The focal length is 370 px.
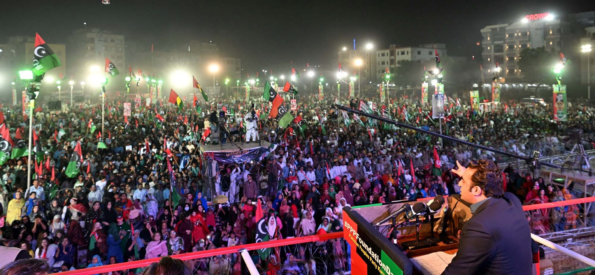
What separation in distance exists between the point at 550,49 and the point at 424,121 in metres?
56.5

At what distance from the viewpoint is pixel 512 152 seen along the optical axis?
587 inches

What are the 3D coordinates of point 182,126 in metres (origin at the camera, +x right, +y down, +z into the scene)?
(-6.15, -0.56, 19.83)

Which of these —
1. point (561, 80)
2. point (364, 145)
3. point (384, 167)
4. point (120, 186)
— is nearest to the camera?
point (120, 186)

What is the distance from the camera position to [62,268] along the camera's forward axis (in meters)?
6.62

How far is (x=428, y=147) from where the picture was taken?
16250 mm

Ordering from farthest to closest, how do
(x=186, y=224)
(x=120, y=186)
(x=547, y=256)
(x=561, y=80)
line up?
(x=561, y=80) → (x=120, y=186) → (x=186, y=224) → (x=547, y=256)

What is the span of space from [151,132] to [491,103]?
77.9 feet

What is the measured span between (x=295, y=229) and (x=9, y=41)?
82.6 meters

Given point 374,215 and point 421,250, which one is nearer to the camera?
point 421,250

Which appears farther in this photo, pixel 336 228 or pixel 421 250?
pixel 336 228

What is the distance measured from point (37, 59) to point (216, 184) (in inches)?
254

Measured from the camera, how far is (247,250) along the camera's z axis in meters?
3.46

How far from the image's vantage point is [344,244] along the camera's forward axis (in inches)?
216

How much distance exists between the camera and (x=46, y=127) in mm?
21172

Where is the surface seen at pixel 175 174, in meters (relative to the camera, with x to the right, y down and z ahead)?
(-3.90, 1.17, 11.81)

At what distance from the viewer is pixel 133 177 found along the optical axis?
37.3 ft

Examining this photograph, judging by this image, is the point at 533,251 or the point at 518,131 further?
the point at 518,131

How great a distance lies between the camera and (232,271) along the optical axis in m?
4.80

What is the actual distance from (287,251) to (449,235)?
9.18ft

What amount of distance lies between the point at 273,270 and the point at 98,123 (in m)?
21.0

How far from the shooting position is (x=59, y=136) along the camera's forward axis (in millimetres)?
16125

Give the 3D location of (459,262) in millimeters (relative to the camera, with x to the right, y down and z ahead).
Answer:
(997, 771, 2285)
